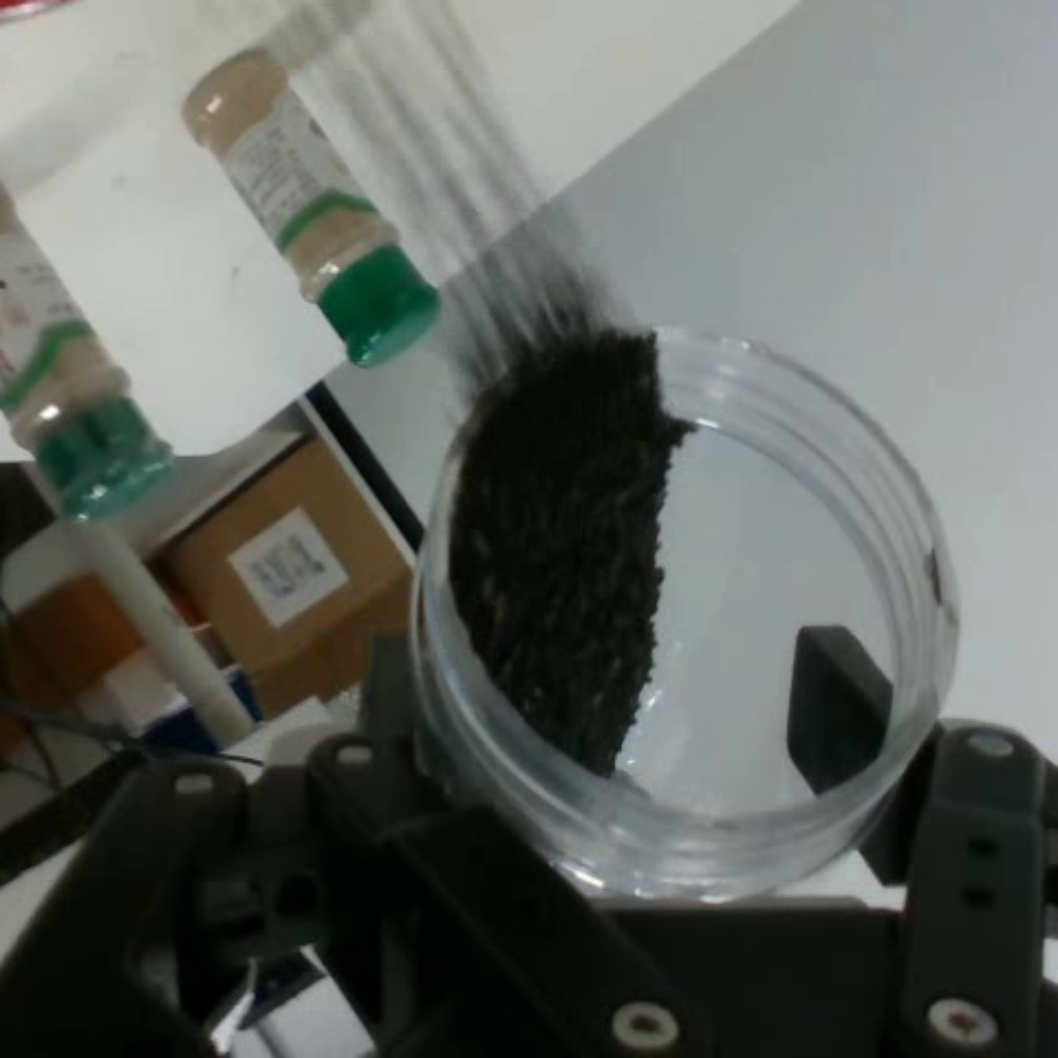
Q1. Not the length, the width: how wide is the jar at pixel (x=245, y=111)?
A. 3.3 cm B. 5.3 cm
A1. A.

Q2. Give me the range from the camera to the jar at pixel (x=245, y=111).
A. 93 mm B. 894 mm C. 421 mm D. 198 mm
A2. C.

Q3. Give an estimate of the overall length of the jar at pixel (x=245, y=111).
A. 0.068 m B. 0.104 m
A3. B.

